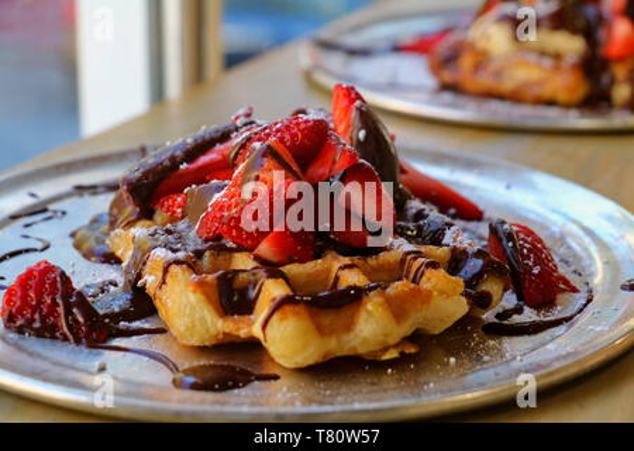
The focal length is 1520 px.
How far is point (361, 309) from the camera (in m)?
0.491
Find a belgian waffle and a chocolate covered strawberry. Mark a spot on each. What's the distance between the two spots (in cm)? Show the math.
Belgian waffle: pixel (296, 295), depth ≈ 49.0 cm
Chocolate covered strawberry: pixel (289, 137), depth ≈ 52.4 cm
Gap across the image ≈ 5.3 cm
Depth gap = 52.4 − 49.0 = 3.4 cm
Total distance = √(gap across the image² + depth gap²) = √(5.3² + 3.4²) = 6.3 cm
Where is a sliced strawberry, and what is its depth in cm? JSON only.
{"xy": [241, 200], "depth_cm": 50.7}
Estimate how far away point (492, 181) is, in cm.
66.9
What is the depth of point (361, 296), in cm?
49.5
